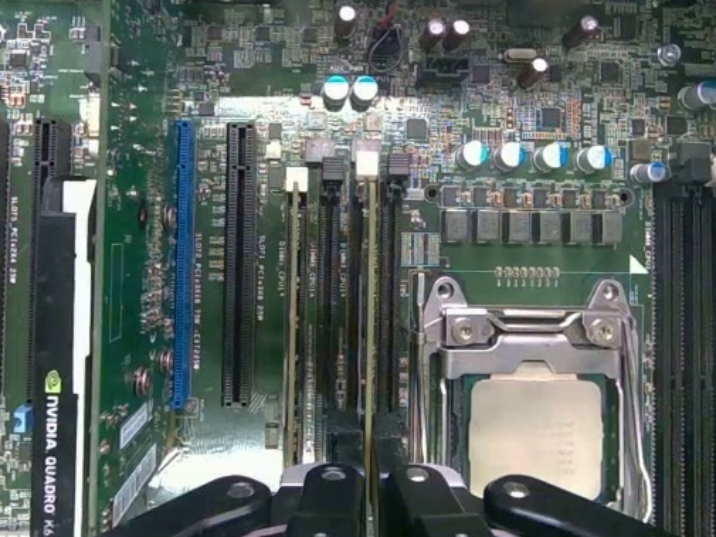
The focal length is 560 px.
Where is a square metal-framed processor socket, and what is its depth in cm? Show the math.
Position in the image: (535, 417)
Opposite edges: (415, 395), (641, 399)
Size in the image = √((641 − 415)² + (399 − 395)²) = 226 px
Real size ≈ 7.6 cm
Distance from the camera = focal length × real size / size in the image = 560 × 7.6 / 226 = 18.8 cm
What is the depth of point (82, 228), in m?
0.12
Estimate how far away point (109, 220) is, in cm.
11.7
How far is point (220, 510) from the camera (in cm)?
9.9
